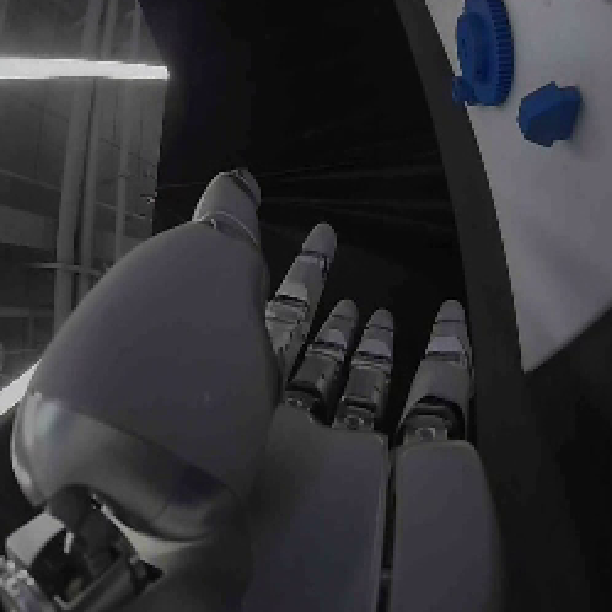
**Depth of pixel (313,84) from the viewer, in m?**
Estimated at 1.194 metres.

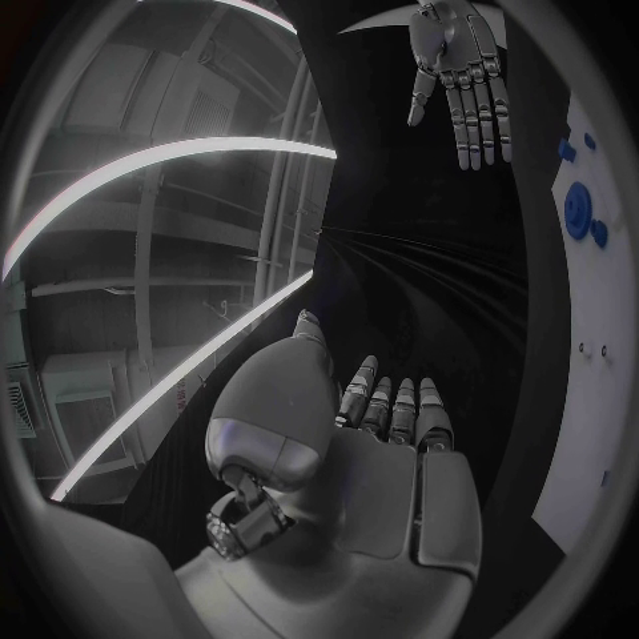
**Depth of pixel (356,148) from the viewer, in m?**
Estimated at 1.171 metres.

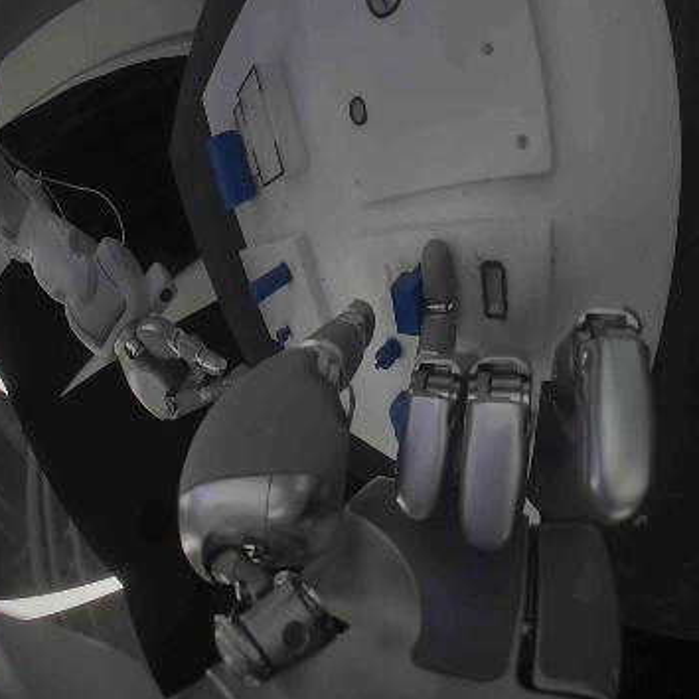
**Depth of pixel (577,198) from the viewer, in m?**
Estimated at 0.068 metres.

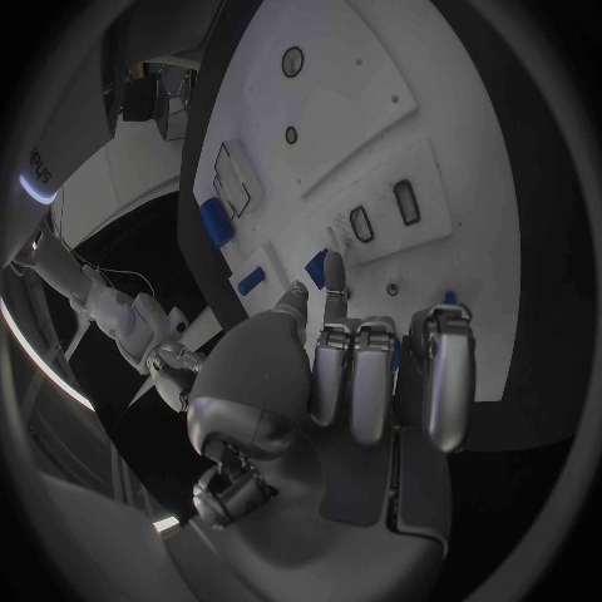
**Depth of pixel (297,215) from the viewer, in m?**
Estimated at 0.159 metres.

